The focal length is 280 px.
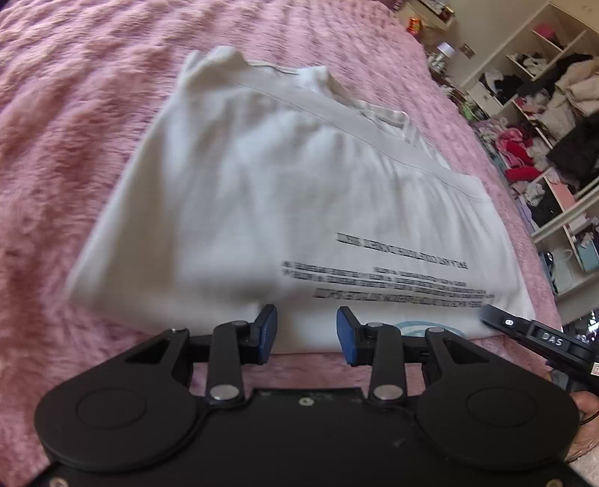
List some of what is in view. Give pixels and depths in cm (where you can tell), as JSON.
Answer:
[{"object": "white T-shirt", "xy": [284, 187], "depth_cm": 17.8}, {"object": "pink fluffy blanket", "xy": [75, 112]}]

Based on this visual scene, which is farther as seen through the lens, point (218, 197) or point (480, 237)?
point (480, 237)

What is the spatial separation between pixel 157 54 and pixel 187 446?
33.1cm

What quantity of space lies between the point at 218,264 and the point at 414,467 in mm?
123

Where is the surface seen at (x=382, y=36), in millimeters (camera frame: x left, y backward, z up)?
(-382, -1075, 1033)

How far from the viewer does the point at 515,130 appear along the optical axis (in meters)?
1.718

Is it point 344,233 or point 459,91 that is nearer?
point 344,233

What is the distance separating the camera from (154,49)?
217mm

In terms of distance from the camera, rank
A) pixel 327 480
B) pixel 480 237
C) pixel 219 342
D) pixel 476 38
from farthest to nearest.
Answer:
1. pixel 476 38
2. pixel 480 237
3. pixel 219 342
4. pixel 327 480

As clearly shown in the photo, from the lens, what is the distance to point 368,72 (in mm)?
493

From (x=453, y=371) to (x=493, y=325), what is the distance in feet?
0.698

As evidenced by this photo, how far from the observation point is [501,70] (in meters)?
1.839

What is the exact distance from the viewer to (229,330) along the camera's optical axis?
0.296 ft

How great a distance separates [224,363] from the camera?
0.230 feet

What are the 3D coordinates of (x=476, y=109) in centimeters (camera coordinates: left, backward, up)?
(-161.5, -205.8, 125.9)

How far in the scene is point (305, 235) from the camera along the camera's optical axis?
0.167m

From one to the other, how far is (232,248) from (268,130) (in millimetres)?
106

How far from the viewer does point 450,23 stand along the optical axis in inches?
57.61
